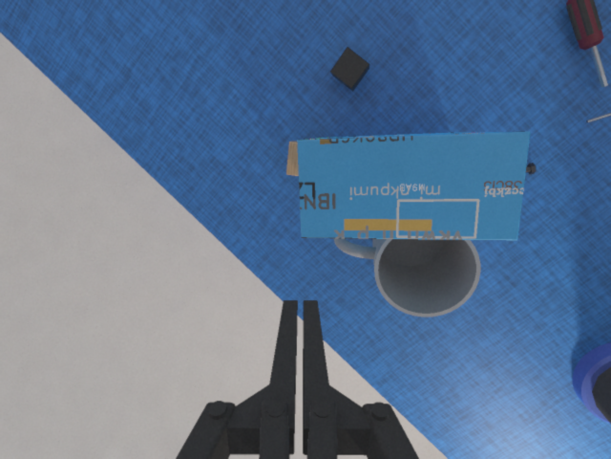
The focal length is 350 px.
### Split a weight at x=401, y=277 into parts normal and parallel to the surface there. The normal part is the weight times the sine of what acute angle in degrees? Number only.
0

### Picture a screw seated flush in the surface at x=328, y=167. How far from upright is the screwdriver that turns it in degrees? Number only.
0

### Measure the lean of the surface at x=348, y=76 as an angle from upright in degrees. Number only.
90

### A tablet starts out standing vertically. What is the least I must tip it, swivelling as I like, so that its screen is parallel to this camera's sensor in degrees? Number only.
72

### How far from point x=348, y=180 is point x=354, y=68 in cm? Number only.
17.4

